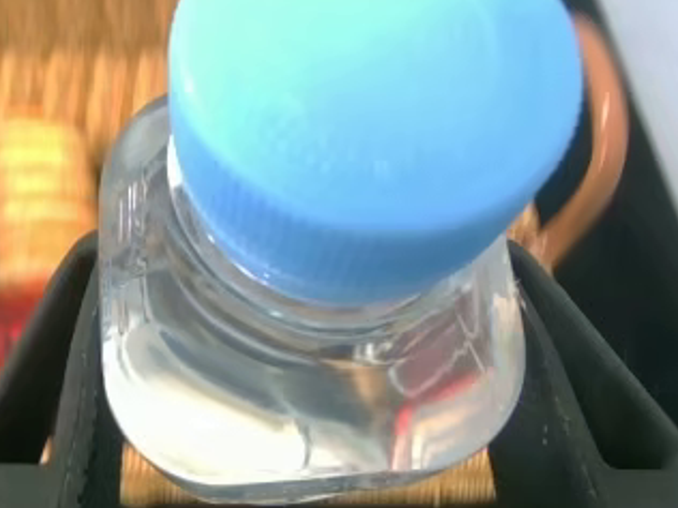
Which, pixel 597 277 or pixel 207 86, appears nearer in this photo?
pixel 207 86

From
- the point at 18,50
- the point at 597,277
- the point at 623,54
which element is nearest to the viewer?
the point at 597,277

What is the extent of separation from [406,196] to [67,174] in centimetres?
33.5

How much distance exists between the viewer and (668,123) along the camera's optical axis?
1.556ft

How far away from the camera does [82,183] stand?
1.211 feet

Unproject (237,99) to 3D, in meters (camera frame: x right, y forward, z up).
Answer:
(-0.010, 0.067, 0.015)

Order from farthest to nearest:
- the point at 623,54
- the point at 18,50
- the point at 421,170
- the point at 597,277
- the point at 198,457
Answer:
the point at 623,54 → the point at 18,50 → the point at 597,277 → the point at 198,457 → the point at 421,170

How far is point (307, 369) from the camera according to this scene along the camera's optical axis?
95mm

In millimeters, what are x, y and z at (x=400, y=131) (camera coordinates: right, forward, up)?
(5, 68, 12)

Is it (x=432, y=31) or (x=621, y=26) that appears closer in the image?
(x=432, y=31)

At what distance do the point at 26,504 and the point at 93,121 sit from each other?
38.6cm

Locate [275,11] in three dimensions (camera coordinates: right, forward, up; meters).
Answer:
(-0.007, 0.071, 0.024)

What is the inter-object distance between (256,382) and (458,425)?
0.030m

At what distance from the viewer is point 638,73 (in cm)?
50.7

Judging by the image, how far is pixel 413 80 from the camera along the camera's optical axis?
7.0 centimetres

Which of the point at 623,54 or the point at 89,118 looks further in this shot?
the point at 623,54

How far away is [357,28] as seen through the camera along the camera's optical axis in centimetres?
7.1

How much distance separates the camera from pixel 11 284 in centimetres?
31.7

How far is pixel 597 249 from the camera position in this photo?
0.432 m

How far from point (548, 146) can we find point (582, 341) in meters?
0.052

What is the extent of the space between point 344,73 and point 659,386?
0.370 m

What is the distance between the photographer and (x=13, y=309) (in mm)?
263
